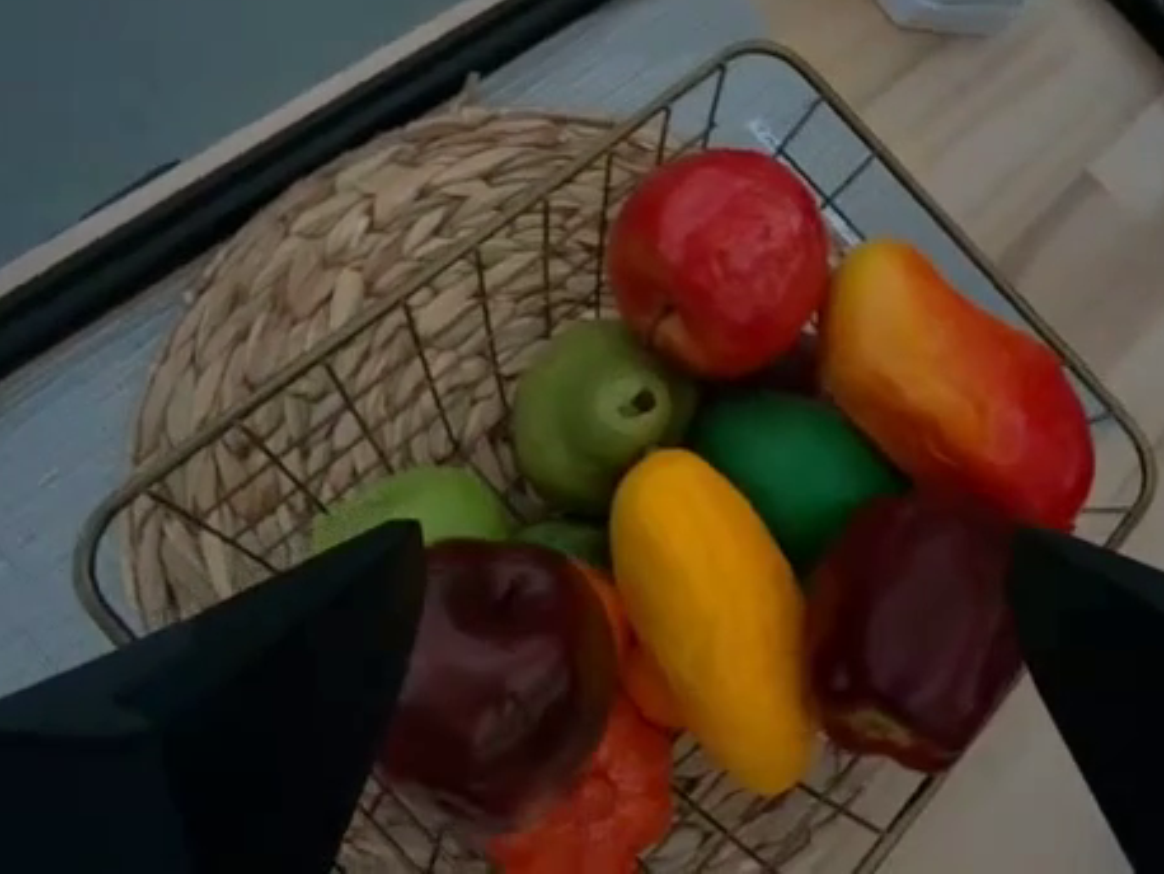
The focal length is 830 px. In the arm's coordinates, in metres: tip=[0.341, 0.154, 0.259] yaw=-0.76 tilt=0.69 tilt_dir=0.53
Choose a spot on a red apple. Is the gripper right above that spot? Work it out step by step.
Red apple: pixel (717, 240)
Where the gripper would land: (586, 632)
Error right in the picture ≈ 0.039 m
Error up in the picture ≈ 0.127 m
Picture right, in the arm's axes = (cos(yaw), sin(yaw)) = (cos(-0.76), sin(-0.76)) = (0.725, -0.689)
Picture up, in the arm's axes = (-sin(yaw), cos(yaw)) = (0.689, 0.725)
Move = error right × picture right + error up × picture up = 0.039 × (0.725, -0.689) + 0.127 × (0.689, 0.725) = (0.116, 0.065) m
Target = tip + move = (0.341, 0.154) + (0.116, 0.065) = (0.457, 0.219) m
Distance to move = √(0.116² + 0.065²) = 0.133 m
Lined up (within 0.02 m)? 0.133 ≥ 0.02, so no
